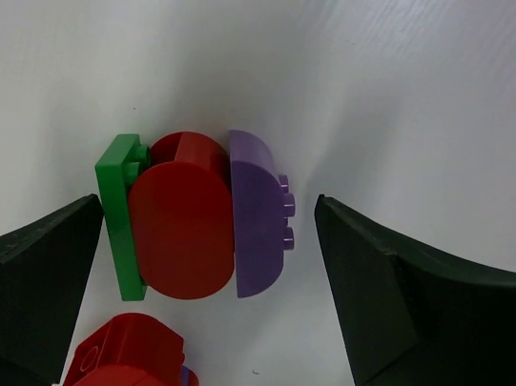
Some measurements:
Operator: Moving the green brick near [126, 157] only sideways to close the gap with the purple brick near [263, 200], does it go left or right?
A. right
B. left
Robot: A.
Operator: If the green brick near [126, 157] and the purple brick near [263, 200] were both pushed rightward across the camera's view, which of the purple brick near [263, 200] or the green brick near [126, 157] would be in the lead?
A. the purple brick
B. the green brick
Robot: A.
